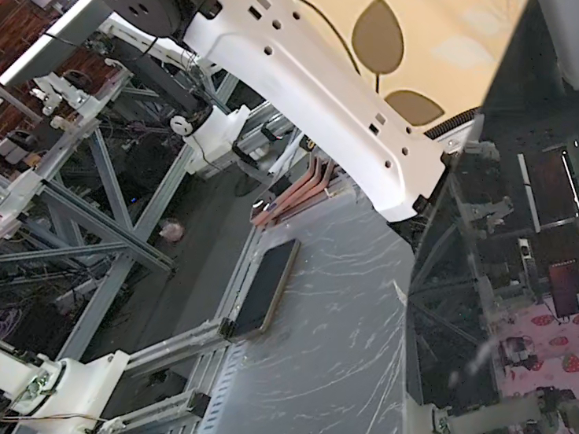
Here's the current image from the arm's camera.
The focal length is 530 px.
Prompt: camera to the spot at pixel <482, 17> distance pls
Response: 662mm

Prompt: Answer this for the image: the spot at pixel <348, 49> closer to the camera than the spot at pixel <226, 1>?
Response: no

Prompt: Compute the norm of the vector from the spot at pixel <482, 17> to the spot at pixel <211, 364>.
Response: 609mm

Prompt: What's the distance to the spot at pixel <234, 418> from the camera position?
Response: 735mm

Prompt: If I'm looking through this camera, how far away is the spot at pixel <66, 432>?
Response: 971mm

